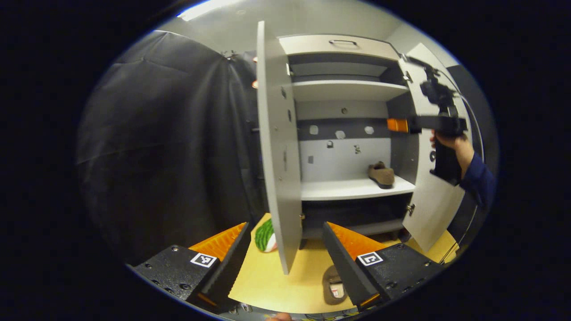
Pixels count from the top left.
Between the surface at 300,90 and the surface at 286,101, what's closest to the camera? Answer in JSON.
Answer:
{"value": "surface at 286,101"}
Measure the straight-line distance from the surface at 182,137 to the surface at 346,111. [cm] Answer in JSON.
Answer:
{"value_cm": 75.7}
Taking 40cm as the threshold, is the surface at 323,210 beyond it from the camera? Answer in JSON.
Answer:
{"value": true}
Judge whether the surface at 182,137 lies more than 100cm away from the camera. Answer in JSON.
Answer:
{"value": false}
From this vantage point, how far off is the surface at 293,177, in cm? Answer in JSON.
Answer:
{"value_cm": 37.2}
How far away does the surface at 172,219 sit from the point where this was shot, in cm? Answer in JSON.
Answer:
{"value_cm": 35.6}
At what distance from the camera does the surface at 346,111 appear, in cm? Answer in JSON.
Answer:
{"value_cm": 62.7}
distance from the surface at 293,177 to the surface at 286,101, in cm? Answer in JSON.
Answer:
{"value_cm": 22.5}
